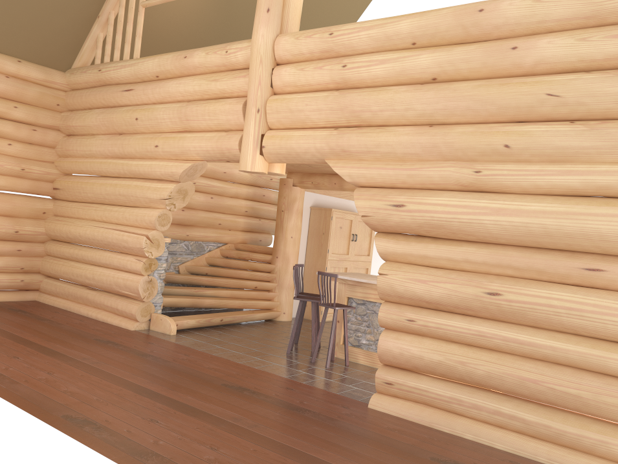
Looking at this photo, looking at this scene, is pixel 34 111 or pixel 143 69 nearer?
pixel 143 69

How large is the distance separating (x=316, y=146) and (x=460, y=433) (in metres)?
3.69

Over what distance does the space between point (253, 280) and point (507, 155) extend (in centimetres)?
712

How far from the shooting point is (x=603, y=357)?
198 inches

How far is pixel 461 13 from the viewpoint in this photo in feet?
20.1

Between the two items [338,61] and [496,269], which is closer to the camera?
[496,269]

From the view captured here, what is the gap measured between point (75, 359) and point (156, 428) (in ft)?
8.23

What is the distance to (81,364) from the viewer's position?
271 inches

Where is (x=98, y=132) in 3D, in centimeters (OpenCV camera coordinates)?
(-380, -179, 1040)

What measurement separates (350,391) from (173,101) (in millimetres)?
5333

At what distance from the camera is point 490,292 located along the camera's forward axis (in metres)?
5.65

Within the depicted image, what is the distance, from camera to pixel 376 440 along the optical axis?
532cm

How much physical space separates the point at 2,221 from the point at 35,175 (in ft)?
3.43

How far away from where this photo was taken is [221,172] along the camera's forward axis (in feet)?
38.9

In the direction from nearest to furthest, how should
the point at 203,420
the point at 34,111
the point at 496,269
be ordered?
1. the point at 203,420
2. the point at 496,269
3. the point at 34,111

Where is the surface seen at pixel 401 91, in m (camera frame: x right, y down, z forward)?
(1.05, -1.58, 6.49)

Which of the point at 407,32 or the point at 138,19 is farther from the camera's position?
the point at 138,19

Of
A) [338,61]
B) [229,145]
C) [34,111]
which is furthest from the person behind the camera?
[34,111]

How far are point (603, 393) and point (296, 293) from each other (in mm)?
4814

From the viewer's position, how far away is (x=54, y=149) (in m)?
11.1

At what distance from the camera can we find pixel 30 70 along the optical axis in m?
10.5

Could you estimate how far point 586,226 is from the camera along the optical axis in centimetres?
513

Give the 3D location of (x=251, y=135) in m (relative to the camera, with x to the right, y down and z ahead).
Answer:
(-0.78, -1.31, 7.77)
